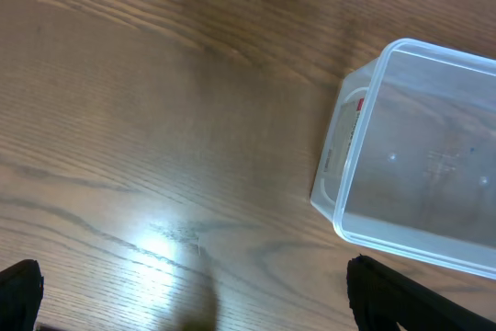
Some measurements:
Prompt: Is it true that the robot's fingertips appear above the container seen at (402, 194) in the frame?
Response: No.

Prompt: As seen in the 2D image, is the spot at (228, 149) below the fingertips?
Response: No.

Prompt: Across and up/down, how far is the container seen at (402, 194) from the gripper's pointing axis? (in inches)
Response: You'd move 9.6 inches right and 4.7 inches down.

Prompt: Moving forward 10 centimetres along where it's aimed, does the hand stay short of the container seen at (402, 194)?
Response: Yes

